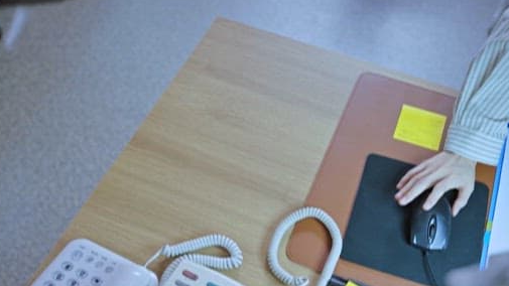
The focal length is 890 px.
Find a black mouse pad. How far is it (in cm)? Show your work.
Pixel: (393, 228)
Endpoints: (352, 210), (481, 251)
Size in the image = √((481 - 352)² + (251 - 210)²) = 135 px
Actual size ≈ 20.6 cm
Depth = focal length · actual size / size in the image = 890 · 20.6 / 135 = 135.8 cm
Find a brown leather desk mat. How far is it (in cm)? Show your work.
Pixel: (349, 168)
Endpoints: (335, 273), (397, 82)
Size in the image = √((397 - 335)² + (273 - 82)²) = 201 px
Actual size ≈ 33.2 cm
Depth = focal length · actual size / size in the image = 890 · 33.2 / 201 = 147.0 cm
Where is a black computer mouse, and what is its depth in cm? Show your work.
Pixel: (430, 224)
Endpoints: (428, 191), (429, 249)
Size in the image = √((429 - 428)² + (249 - 191)²) = 58 px
Actual size ≈ 8.7 cm
Depth = focal length · actual size / size in the image = 890 · 8.7 / 58 = 133.5 cm
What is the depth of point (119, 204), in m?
1.38
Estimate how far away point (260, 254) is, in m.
1.33
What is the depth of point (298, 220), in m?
1.36
